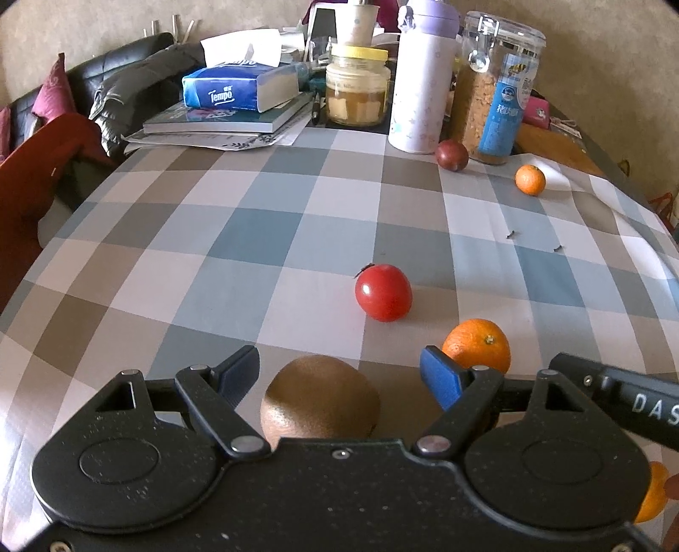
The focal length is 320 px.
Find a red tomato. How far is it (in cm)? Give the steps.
Pixel: (382, 290)
Edges: (354, 293), (411, 293)
Size in the image = 411 - 354 = 57 px
Physical size ≈ 3.6 cm
Depth = focal length * physical size / size in the image = 320 * 3.6 / 57 = 20.2 cm
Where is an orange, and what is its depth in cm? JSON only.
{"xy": [477, 342], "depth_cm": 16.1}
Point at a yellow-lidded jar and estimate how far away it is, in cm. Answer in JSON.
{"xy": [357, 75], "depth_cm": 35.2}
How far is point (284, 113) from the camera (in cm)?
39.9
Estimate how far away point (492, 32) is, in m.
0.238
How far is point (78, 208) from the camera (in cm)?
28.4
